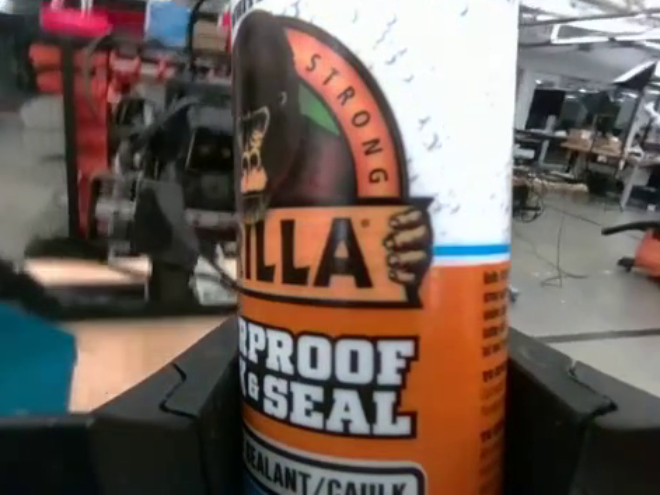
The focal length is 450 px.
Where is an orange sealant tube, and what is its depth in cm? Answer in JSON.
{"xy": [373, 72], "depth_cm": 6.2}
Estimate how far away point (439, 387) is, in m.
0.064
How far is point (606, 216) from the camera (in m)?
5.058
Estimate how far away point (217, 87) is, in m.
0.396
